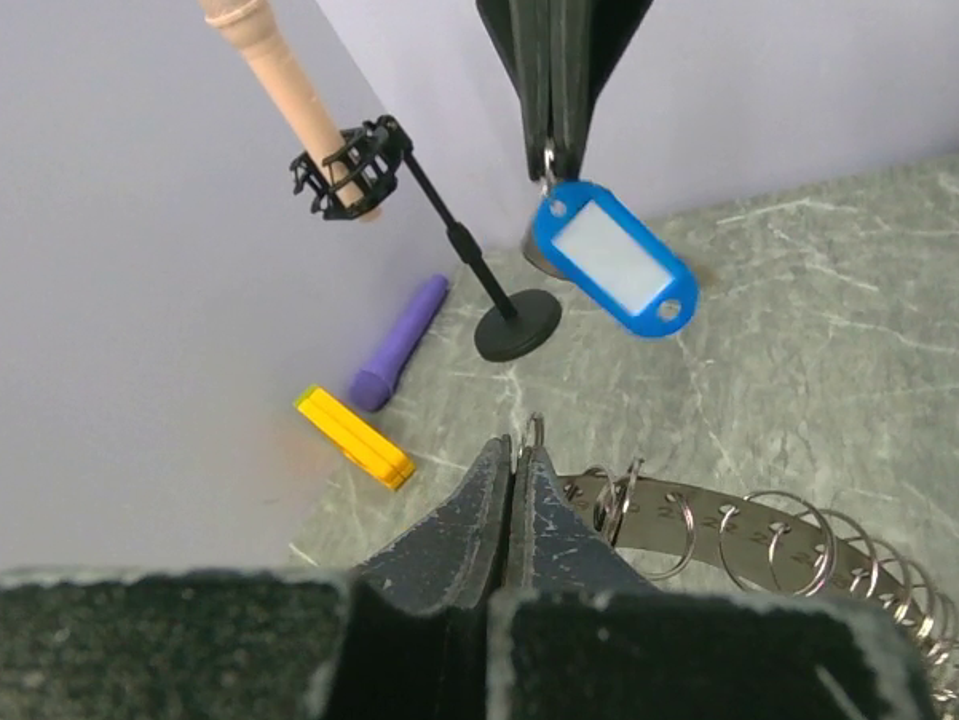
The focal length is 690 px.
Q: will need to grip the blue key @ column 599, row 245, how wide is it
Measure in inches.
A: 0.8 inches
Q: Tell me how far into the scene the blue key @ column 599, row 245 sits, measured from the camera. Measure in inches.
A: 6.4 inches
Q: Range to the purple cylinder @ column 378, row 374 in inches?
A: 32.5 inches
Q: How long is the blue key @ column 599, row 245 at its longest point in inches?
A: 1.8 inches
